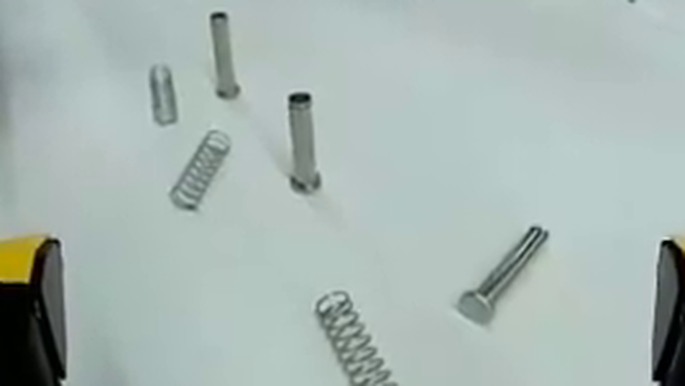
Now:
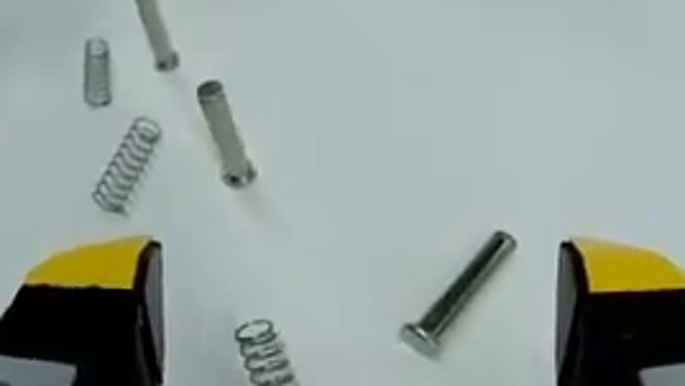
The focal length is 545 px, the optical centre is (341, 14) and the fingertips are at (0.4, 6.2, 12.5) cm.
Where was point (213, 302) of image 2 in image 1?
[291, 282]
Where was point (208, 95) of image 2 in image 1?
[297, 104]
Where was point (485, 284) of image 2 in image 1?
[523, 268]
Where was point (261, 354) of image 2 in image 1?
[340, 322]
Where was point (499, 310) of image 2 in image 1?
[536, 288]
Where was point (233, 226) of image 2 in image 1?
[304, 222]
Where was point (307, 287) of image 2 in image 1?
[375, 270]
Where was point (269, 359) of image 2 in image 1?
[346, 326]
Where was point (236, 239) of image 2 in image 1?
[307, 232]
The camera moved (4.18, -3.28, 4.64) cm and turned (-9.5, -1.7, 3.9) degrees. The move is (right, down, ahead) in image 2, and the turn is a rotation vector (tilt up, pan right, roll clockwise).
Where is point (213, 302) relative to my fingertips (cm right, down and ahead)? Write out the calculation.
Match in image 1: (291, 282)
Lens distortion: too large to triangulate
Estimated depth: about 19.1 cm
Right of the camera: about -5.1 cm
Down from the camera: about 11.5 cm
From the fingertips = (right, down, depth) - fingertips = (-5.1, 11.5, 19.1) - (0.4, 6.2, 12.5) = (-5.5, 5.3, 6.6) cm
Would closing now pinch that exact spot? no
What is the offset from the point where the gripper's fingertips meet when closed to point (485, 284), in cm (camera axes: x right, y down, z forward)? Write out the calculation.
Match in image 1: (523, 268)
Lens distortion: large, but it has little effect on this depth
Corrected for the turn = (523, 268) rotated by (9.5, 1.7, -3.9) degrees = (543, 155)
Parallax in y = 155 - 284 = -129 px
Pixels from centre = 155 - 14 = 141 px
Depth = (focal length * move down - pixels from centre * move ahead) / parallax = (545 * (-3.28) - 141 * 4.64) / (-129) = (-1787.6 - 654.24) / (-129) = -2441.84 / (-129) = 18.9 cm
Right of the camera: about 5.6 cm
Down from the camera: about 10.6 cm
From the fingertips = (right, down, depth) - fingertips = (5.6, 10.6, 18.9) - (0.4, 6.2, 12.5) = (5.2, 4.4, 6.4) cm
Would closing now pinch that exact spot? no
